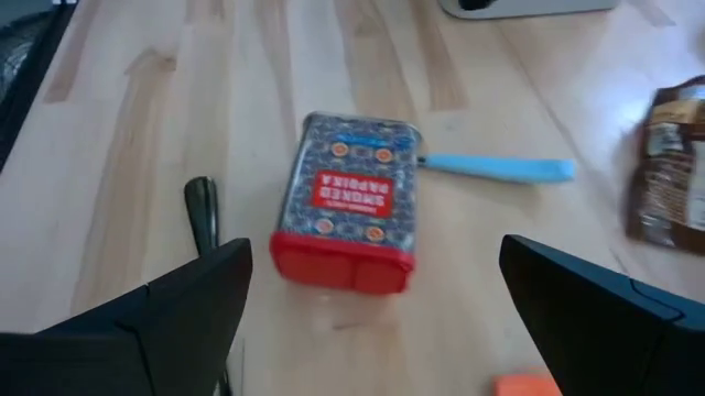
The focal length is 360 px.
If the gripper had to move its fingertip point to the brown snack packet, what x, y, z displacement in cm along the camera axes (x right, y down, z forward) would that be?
18.5, -2.3, 11.0
